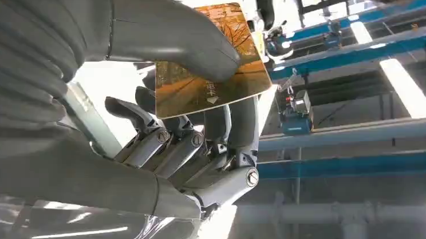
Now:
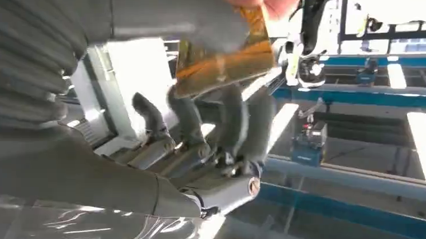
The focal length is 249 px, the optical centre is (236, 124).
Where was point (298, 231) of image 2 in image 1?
[309, 198]
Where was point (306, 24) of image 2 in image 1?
[260, 1]
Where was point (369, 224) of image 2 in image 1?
[371, 172]
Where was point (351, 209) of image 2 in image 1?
[351, 163]
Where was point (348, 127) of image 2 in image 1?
[329, 91]
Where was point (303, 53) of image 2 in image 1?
[265, 28]
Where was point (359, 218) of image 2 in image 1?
[361, 169]
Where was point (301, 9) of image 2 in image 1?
out of view
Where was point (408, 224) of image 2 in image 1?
[406, 160]
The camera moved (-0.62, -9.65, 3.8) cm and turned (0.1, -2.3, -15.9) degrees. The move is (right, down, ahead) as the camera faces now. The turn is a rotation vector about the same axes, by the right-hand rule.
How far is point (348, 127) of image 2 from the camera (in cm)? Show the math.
Same point in image 1: (329, 91)
Lens distortion: small
With the camera's turn undone = (329, 91) rotated by (-0.1, 2.3, 15.9) degrees = (346, 119)
Parallax in y = 119 - 127 = -8 px, too small to triangulate
Estimated depth ≈ 315.2 cm
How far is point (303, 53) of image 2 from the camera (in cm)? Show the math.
Same point in image 1: (265, 28)
Lens distortion: small
With the camera's turn undone = (265, 28) rotated by (-0.1, 2.3, 15.9) degrees = (300, 41)
Parallax in y = 41 - 53 = -12 px
Pixels from centre = 41 - 124 = -83 px
Depth = (focal length * move down - pixels from centre * move ahead) / parallax = (249 * (-9.65) - (-83) * 3.8) / (-12) = (-2402.85 - (-315.4)) / (-12) = -2087.45 / (-12) = 174.0 cm
